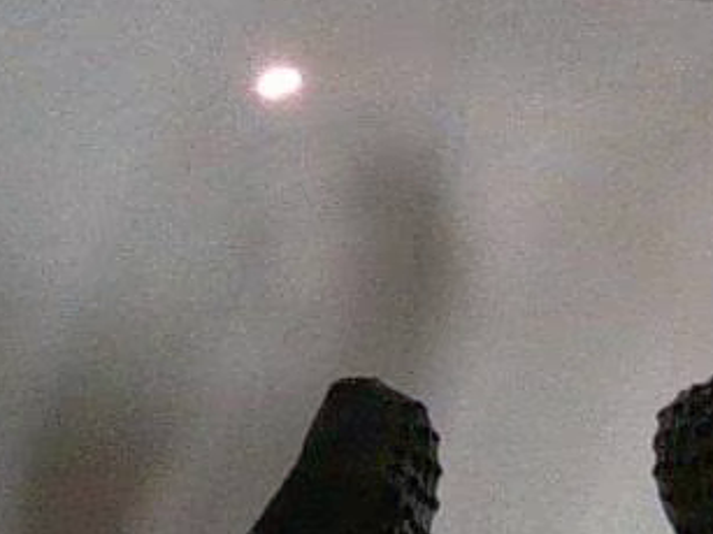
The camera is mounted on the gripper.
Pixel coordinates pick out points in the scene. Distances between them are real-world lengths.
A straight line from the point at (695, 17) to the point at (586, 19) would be 8.2cm long.
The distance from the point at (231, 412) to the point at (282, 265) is 10.8cm.
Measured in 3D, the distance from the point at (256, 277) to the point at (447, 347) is 14.3cm.
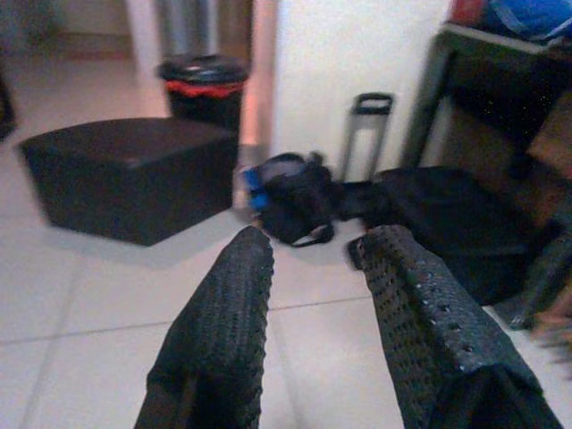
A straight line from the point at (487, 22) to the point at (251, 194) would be 85.1cm long.
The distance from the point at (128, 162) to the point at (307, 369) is 70.9cm.
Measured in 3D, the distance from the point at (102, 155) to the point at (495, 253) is 106.8cm.
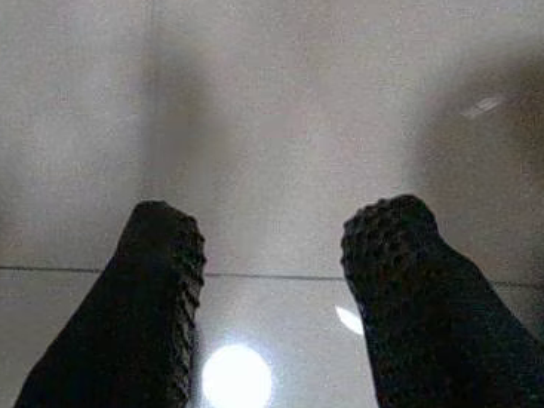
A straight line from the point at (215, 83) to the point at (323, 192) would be 17.0cm long.
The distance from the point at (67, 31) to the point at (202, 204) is 25.8cm.
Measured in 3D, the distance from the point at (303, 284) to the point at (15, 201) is 31.8cm.
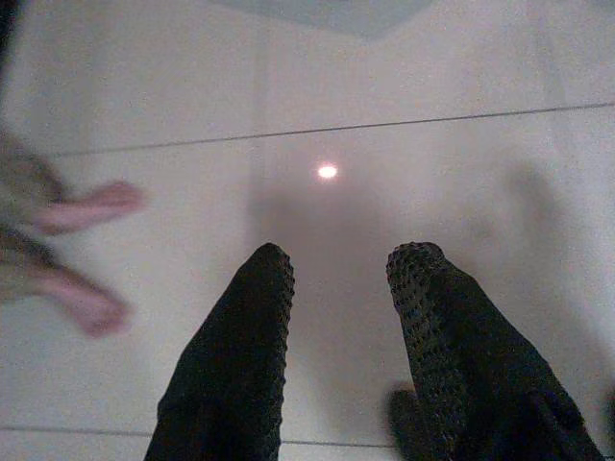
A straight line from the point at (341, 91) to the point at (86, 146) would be 56.1cm long.
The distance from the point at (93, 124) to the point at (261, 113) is 38.7cm.
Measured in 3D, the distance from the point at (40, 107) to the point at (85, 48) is 17.0cm.
